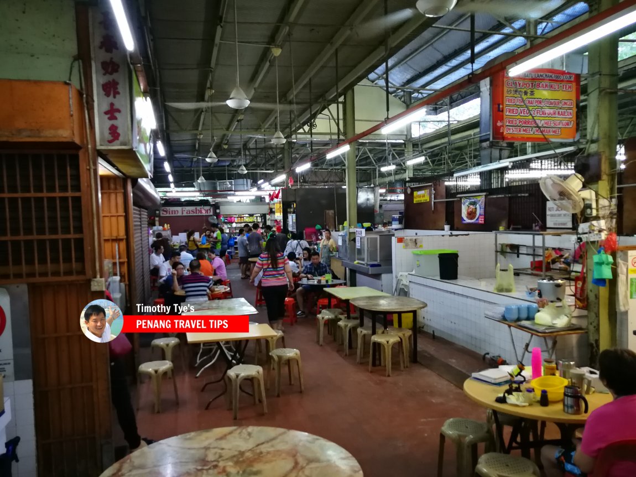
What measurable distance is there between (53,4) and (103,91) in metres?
0.73

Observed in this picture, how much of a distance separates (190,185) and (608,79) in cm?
2326

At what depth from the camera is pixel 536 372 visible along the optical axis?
338 cm

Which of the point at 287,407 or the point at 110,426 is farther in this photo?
the point at 287,407

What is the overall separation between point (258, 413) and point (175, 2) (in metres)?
5.53

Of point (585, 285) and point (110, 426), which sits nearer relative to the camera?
point (110, 426)

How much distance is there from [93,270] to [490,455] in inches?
130

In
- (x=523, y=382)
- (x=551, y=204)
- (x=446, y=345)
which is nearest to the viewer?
(x=523, y=382)

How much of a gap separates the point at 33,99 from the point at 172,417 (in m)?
3.41

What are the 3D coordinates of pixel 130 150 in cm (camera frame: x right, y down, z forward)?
(-170, -80, 396)

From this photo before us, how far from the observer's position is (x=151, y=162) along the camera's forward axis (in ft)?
20.4

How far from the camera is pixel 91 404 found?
3.72m

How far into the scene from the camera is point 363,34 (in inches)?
285

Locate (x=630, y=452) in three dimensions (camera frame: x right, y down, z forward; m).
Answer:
(1.44, 0.98, 2.00)

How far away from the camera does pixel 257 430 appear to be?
279cm

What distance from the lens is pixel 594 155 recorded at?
189 inches

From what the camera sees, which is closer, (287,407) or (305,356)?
(287,407)

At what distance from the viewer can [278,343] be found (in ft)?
23.8

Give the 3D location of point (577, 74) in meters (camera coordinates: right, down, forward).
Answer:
(3.54, -2.24, 5.93)

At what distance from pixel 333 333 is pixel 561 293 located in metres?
3.71

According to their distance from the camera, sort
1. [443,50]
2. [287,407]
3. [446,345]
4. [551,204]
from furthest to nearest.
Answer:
[443,50]
[551,204]
[446,345]
[287,407]

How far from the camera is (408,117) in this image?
226 inches

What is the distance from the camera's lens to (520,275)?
26.5 ft
